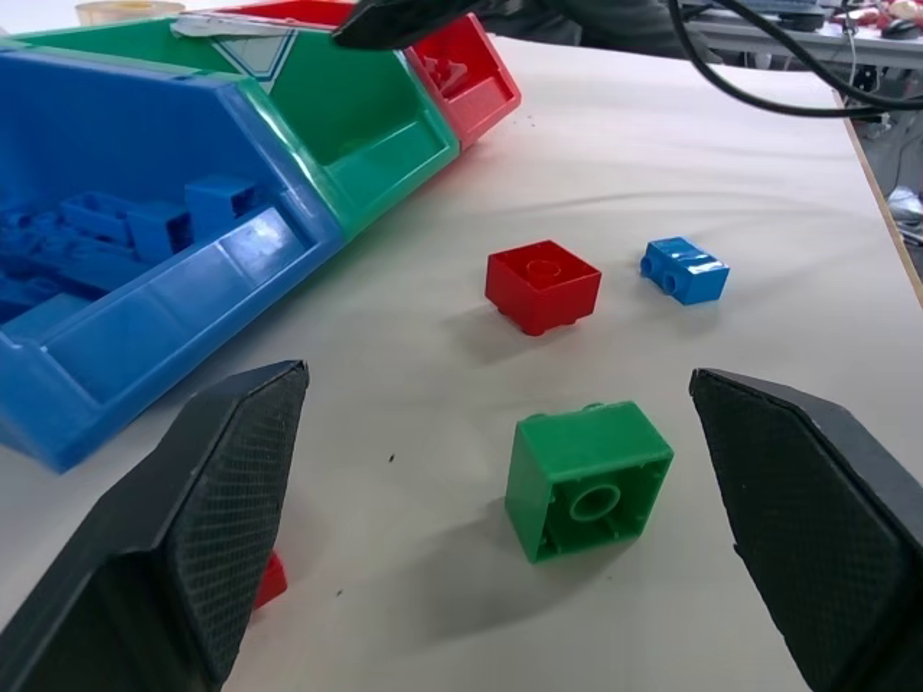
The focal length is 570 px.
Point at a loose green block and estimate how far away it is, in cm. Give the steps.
Pixel: (589, 477)
Edge pixels: (505, 497), (673, 454)
Size in pixels = √((673 − 505)² + (497 − 454)²) = 173 px
Actual size ≈ 4.3 cm
Distance = focal length × actual size / size in pixels = 570 × 4.3 / 173 = 14.2 cm
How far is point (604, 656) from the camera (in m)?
0.12
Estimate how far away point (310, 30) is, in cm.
30.0
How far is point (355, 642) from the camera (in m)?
0.12
